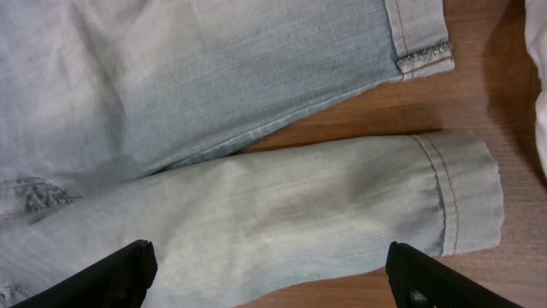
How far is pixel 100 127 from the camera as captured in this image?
0.245 m

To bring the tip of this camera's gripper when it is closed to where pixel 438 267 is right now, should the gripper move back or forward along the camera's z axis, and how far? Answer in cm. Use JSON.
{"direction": "back", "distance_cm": 2.4}

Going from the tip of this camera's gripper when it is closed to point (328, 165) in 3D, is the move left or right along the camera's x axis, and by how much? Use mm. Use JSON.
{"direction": "right", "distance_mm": 41}

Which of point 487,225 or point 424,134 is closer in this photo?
point 487,225

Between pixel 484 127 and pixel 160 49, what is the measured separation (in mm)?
246

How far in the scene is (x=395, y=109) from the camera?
0.652ft

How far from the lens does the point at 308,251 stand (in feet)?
0.643

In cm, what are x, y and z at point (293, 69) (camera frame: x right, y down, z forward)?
(1.7, -6.1, 20.5)

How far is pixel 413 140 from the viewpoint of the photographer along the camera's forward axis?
0.186 metres

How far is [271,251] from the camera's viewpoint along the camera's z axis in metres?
0.202

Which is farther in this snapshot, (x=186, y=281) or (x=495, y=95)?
(x=186, y=281)

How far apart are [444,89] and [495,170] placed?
0.063 meters

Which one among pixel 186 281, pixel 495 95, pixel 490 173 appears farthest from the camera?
pixel 186 281

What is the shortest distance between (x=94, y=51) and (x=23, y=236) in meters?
0.196

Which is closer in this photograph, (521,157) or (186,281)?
(521,157)

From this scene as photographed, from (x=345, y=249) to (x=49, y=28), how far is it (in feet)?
0.972

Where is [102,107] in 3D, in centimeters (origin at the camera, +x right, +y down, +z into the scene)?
(-14.6, -4.0, 24.0)

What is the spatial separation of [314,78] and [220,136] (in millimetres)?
87

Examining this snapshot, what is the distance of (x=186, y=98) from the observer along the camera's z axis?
0.736 feet

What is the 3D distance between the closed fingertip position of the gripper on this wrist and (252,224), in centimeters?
11.1

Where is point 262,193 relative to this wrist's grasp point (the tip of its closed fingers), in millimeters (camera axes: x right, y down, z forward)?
(-6, -5, 109)

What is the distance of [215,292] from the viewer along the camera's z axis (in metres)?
0.229

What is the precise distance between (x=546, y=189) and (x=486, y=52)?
0.106 metres

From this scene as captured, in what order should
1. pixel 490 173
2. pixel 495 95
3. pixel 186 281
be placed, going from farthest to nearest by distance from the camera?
pixel 186 281, pixel 495 95, pixel 490 173

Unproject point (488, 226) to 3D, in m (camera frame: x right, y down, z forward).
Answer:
(0.134, 0.045, 0.169)

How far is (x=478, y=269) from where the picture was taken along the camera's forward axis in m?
0.215

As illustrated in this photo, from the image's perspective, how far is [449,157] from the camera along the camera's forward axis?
0.560 feet
